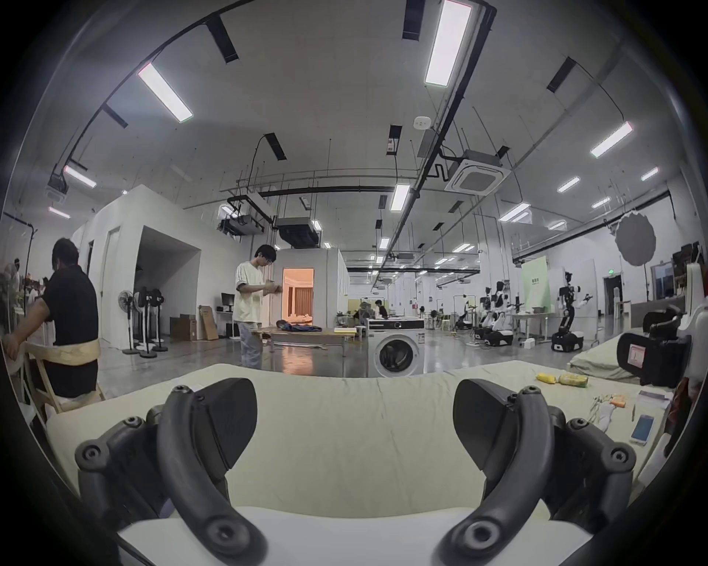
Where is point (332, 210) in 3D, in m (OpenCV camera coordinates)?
(-0.991, -3.189, 8.793)

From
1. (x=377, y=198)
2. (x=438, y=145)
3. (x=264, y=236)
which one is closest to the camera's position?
(x=438, y=145)

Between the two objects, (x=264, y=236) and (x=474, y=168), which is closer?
(x=474, y=168)

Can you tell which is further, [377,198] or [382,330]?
[377,198]

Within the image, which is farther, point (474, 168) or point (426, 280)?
point (426, 280)

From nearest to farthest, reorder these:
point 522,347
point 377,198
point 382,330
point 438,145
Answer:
point 382,330 → point 438,145 → point 522,347 → point 377,198

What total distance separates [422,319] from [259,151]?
6196 millimetres

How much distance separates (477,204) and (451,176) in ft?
10.992

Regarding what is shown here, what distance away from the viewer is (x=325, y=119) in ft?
13.096

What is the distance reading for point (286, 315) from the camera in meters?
7.326

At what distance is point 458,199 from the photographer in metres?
7.439

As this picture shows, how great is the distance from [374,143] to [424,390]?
5.908 metres

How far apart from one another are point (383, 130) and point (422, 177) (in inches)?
73.13

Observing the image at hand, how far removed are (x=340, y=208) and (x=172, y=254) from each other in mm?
6637

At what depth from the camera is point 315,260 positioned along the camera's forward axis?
284.95 inches

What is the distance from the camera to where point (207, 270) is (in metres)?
4.727

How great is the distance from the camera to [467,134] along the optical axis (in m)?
4.010

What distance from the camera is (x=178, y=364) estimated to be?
2251mm

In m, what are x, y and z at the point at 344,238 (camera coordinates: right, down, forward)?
(-0.497, -2.223, 10.168)

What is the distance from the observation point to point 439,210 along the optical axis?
8417 mm

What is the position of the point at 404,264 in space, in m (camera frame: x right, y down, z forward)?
(2.267, -0.884, 9.273)

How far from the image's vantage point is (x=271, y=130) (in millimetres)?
4187

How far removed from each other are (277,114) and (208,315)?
533.5cm
